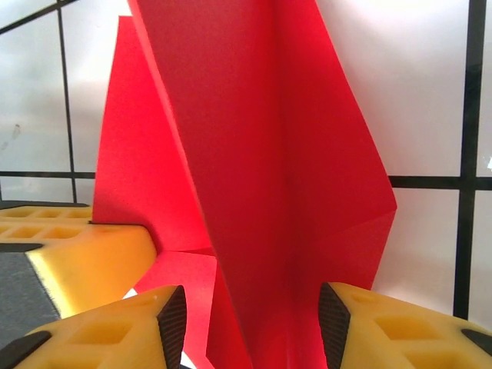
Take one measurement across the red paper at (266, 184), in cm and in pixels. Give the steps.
Physical size: about 10.7 cm
Edges: (96, 184), (389, 184)
Size in the image = 389 - 96 = 293 px
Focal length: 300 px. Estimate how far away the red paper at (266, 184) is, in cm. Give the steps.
Depth = focal length * physical size / size in the image = 300 * 10.7 / 293 = 11.0 cm
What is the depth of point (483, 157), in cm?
8.7
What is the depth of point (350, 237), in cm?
10.5
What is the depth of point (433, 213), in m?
0.095
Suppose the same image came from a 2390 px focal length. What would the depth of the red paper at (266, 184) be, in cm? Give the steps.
Depth = focal length * physical size / size in the image = 2390 * 10.7 / 293 = 87.3 cm
